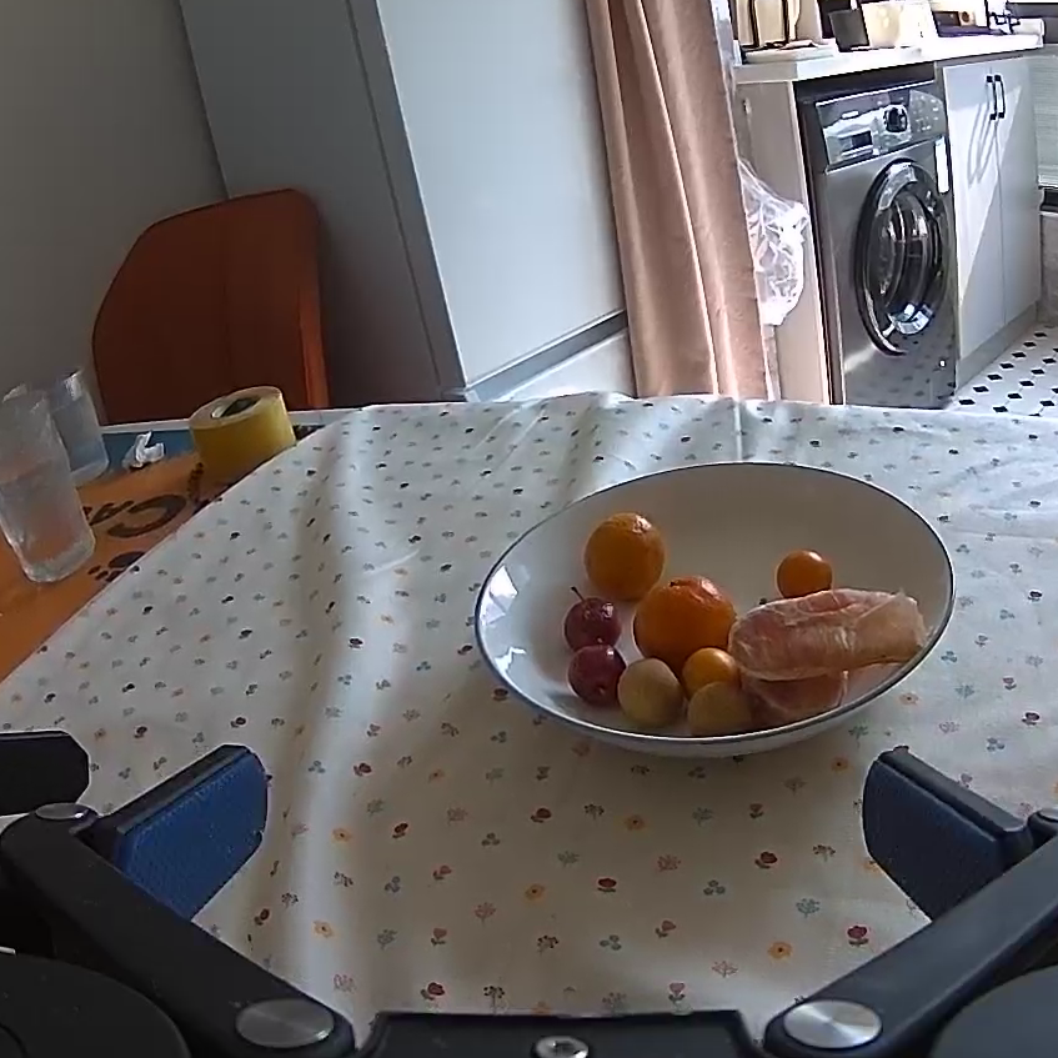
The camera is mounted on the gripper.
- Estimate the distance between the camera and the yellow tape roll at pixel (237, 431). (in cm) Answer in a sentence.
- The depth at the yellow tape roll at pixel (237, 431) is 68.8 cm.
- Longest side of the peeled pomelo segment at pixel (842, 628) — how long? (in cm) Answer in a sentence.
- The object referred to as the peeled pomelo segment at pixel (842, 628) is roughly 7.4 cm long.
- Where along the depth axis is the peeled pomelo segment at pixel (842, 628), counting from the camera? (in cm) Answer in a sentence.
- The depth of the peeled pomelo segment at pixel (842, 628) is 33.7 cm.
